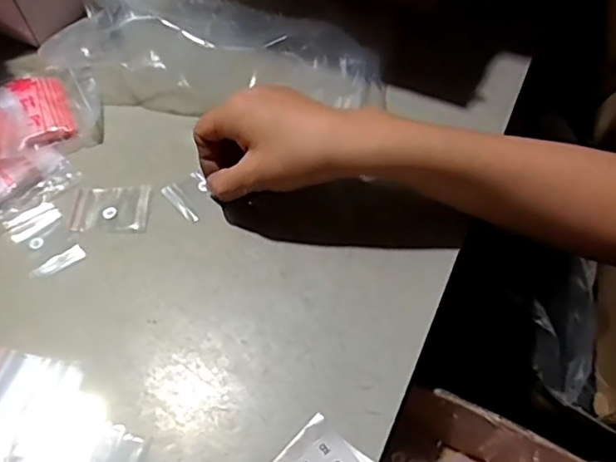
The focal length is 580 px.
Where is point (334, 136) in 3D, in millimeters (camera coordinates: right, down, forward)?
(17, -61, 372)

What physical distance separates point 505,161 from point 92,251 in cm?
29.3

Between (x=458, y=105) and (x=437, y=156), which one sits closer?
(x=437, y=156)

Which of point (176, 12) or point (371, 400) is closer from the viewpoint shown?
point (371, 400)

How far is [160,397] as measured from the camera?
1.186 feet

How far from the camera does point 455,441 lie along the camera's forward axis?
464 mm

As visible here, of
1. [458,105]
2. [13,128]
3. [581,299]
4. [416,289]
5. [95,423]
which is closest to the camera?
[95,423]

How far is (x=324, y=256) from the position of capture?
0.416m

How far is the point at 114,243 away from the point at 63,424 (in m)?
0.130

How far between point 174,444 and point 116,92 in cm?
30.5

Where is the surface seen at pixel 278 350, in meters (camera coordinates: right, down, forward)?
(-0.020, 0.078, 0.379)

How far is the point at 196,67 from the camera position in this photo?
52.3cm

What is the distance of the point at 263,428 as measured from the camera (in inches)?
13.94

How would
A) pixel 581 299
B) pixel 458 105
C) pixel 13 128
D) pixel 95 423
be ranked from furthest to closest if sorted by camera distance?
pixel 581 299 → pixel 458 105 → pixel 13 128 → pixel 95 423

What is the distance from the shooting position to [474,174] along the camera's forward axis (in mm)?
375

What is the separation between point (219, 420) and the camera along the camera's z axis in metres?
0.356

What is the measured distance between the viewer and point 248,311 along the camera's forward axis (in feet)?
1.295

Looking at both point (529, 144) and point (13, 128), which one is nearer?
point (529, 144)

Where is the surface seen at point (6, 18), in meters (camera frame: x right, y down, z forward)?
(-0.262, -0.185, 0.501)

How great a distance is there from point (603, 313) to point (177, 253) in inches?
25.59

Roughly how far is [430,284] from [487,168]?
9.0cm

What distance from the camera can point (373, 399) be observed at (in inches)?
14.37

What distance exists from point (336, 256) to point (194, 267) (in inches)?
4.02
